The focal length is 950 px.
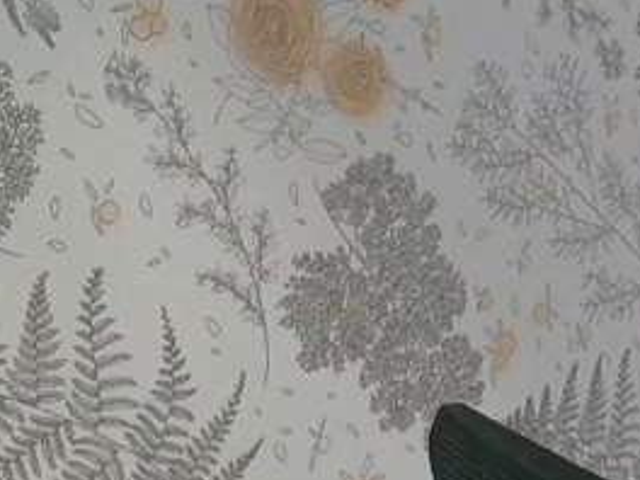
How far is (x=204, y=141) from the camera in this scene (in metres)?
0.34

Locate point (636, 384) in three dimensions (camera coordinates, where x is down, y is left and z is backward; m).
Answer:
(0.072, -0.153, -0.494)

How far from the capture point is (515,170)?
43.1cm

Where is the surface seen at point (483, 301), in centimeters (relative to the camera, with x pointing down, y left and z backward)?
(2.7, -6.9, -42.5)

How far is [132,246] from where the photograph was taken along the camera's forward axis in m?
0.32

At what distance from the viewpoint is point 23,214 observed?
29.5cm

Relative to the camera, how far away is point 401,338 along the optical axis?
39.7 cm

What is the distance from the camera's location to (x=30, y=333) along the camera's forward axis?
299 mm

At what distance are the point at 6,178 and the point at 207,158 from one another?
7.4 cm

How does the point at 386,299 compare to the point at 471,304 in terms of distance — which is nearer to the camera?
the point at 386,299

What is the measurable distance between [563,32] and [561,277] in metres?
0.11

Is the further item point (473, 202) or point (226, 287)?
point (473, 202)

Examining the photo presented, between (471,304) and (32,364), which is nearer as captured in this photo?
(32,364)

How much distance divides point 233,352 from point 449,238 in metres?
0.11

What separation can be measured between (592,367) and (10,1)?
0.32 metres

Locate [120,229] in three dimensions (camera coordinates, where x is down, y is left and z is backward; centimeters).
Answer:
(-0.4, 6.7, -31.7)

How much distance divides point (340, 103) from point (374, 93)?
0.02 metres

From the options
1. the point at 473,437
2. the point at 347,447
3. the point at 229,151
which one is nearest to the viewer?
the point at 473,437

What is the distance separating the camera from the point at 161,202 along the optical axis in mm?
326

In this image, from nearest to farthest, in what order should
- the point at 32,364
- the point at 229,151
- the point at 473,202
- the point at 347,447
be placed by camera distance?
the point at 32,364 < the point at 229,151 < the point at 347,447 < the point at 473,202

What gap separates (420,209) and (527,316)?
0.08 meters

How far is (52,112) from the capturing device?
299 mm

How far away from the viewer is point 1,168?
11.42 inches
